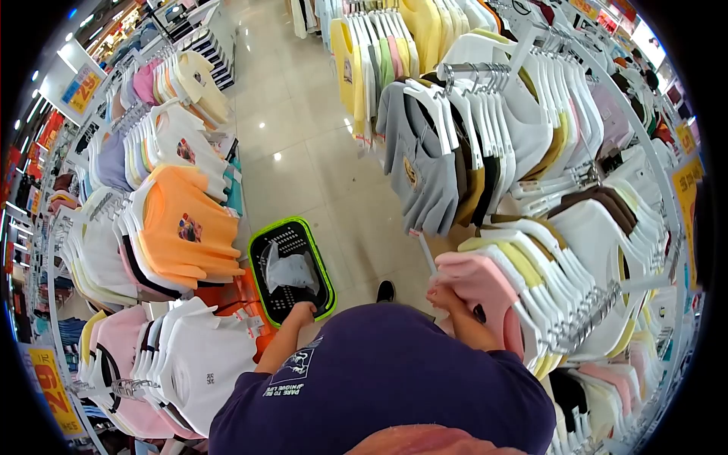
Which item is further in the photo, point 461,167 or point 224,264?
point 224,264

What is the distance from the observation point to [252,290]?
1.24 metres

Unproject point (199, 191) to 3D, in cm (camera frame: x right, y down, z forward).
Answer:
(-68.0, -18.0, 83.5)

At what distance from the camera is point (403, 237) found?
1469 mm

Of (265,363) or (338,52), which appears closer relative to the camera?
(265,363)

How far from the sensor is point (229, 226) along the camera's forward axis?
1.05 metres

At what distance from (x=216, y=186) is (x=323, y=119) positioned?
102.6 centimetres

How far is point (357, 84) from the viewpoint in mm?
698

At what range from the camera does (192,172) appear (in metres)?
0.81

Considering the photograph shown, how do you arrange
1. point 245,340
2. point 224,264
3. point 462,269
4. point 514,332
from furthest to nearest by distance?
point 224,264 > point 245,340 > point 462,269 > point 514,332

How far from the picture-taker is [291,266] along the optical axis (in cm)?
123.7

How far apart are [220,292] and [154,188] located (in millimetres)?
699

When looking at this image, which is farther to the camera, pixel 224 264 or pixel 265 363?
pixel 224 264

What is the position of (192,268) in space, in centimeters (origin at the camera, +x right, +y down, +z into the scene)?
(-56.3, 12.3, 65.0)

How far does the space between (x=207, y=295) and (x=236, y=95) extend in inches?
82.08

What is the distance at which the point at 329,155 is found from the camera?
160.6cm

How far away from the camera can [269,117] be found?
1.79 meters

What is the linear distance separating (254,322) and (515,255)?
3.884ft

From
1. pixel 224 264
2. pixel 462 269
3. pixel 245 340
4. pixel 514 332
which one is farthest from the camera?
pixel 224 264

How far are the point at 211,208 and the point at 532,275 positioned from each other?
1.19m

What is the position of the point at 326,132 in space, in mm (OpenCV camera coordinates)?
(-226, -769, 1660)

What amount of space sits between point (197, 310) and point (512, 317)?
86.8cm

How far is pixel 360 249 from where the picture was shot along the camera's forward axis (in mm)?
1491
